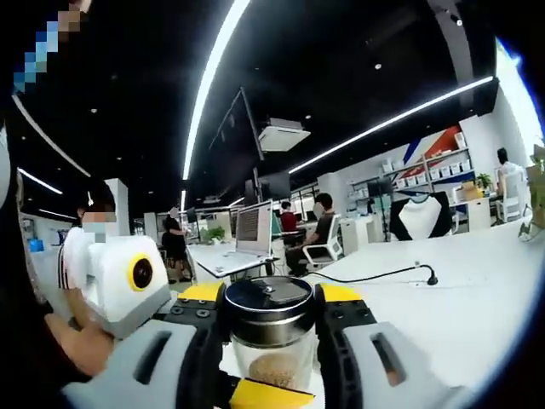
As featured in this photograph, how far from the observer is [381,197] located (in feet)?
10.78

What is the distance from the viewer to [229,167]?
0.91m

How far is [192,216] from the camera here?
171.30 inches

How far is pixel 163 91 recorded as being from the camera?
1867 millimetres

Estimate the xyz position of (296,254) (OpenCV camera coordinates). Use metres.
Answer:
(0.351, 0.661, 2.277)

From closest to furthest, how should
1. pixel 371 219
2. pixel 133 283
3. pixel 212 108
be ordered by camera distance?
pixel 133 283
pixel 212 108
pixel 371 219

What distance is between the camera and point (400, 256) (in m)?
0.67

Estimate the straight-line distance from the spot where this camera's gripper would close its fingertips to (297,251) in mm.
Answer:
2245

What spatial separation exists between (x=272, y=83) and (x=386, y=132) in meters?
3.70

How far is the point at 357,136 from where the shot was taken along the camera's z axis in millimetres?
3569

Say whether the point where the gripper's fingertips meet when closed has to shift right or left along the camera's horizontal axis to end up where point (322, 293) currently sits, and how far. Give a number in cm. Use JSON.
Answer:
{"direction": "right", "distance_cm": 1.9}

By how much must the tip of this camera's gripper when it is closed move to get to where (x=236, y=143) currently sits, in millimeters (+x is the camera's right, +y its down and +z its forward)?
(-168, -335, 663)

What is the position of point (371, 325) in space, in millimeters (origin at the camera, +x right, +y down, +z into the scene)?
(41, 49, 52)

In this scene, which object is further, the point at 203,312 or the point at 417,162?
the point at 417,162

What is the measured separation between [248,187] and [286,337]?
90.25 inches

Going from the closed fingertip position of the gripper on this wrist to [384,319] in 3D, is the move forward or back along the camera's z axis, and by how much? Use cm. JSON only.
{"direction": "forward", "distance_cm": 16.0}

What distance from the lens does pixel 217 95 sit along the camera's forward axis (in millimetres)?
2353

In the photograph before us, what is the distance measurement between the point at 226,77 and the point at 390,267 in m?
2.75

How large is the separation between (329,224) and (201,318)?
2147mm

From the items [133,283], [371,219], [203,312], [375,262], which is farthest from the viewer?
[371,219]

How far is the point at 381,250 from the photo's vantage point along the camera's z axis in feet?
2.81

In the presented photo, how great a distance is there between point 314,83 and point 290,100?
0.56m

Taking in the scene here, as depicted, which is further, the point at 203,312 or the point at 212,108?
the point at 212,108

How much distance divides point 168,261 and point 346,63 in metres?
5.29

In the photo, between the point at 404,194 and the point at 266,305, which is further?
the point at 404,194

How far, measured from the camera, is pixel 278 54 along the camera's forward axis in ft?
5.66

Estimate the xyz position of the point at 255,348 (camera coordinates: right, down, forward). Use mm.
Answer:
(-9, 85, 81)
